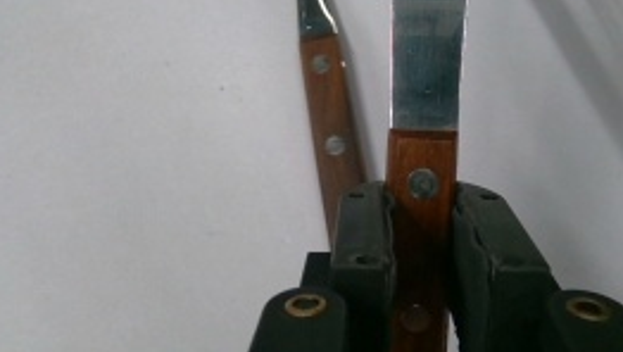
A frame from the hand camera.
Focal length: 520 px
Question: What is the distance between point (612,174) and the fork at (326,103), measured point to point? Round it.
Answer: 3 inches

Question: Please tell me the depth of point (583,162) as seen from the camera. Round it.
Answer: 6 inches

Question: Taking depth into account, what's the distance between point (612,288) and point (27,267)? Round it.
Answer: 7 inches

